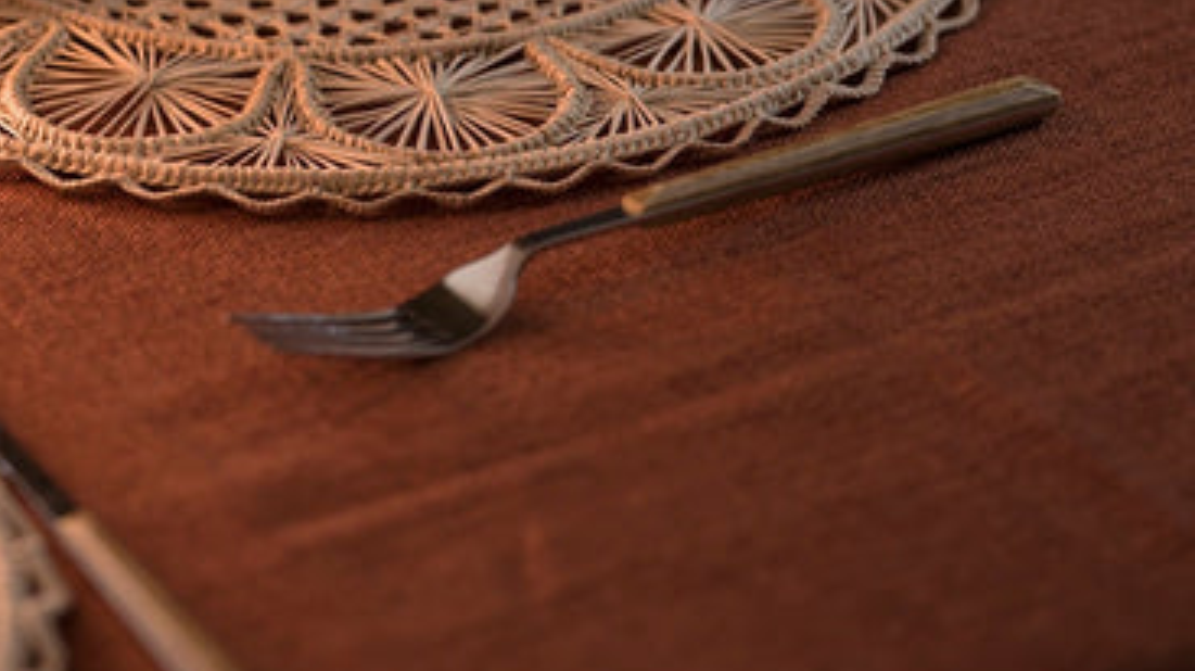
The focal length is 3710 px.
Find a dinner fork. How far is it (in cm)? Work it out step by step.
Location: (649, 206)
Edge pixels: (284, 350), (1053, 89)
Span in the image = √((1053 − 284)² + (350 − 89)²) = 812 px
Actual span ≈ 18.3 cm
Depth = focal length × actual span ÷ span in the image = 3710 × 18.3 ÷ 812 = 83.6 cm
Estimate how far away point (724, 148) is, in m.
0.870
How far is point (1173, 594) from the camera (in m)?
0.748
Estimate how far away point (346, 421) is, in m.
0.790
